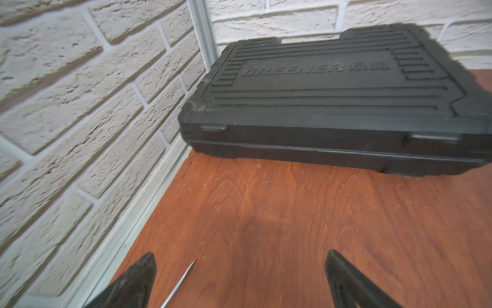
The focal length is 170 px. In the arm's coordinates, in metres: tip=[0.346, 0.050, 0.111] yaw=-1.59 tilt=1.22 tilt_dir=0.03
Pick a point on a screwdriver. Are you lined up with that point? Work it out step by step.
Screwdriver: pixel (178, 284)
Going straight down, the gripper lands at: (259, 288)
Error right in the image: about -0.086 m
Error up in the image: about 0.005 m
Image right, in the arm's axes = (cos(yaw), sin(yaw)) = (cos(-1.59), sin(-1.59)) = (-0.019, -1.000)
Image up, in the arm's axes = (-sin(yaw), cos(yaw)) = (1.000, -0.019)
Move = error right * image right + error up * image up = -0.086 * (-0.019, -1.000) + 0.005 * (1.000, -0.019) = (0.007, 0.086) m
New position = tip + move = (0.346, 0.050) + (0.007, 0.086) = (0.353, 0.136) m
Distance to move = sqrt(0.007^2 + 0.086^2) = 0.086 m
Lined up (within 0.02 m)? 0.086 >= 0.02, so no
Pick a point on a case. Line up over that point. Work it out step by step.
Case: pixel (332, 93)
Going straight down, the gripper lands at: (259, 288)
Error right in the image: about 0.112 m
Error up in the image: about 0.173 m
Image right, in the arm's axes = (cos(yaw), sin(yaw)) = (cos(-1.59), sin(-1.59)) = (-0.019, -1.000)
Image up, in the arm's axes = (-sin(yaw), cos(yaw)) = (1.000, -0.019)
Move = error right * image right + error up * image up = 0.112 * (-0.019, -1.000) + 0.173 * (1.000, -0.019) = (0.171, -0.115) m
New position = tip + move = (0.346, 0.050) + (0.171, -0.115) = (0.517, -0.065) m
Distance to move = sqrt(0.171^2 + (-0.115)^2) = 0.206 m
Lined up to begin with (within 0.02 m)? 0.206 >= 0.02, so no
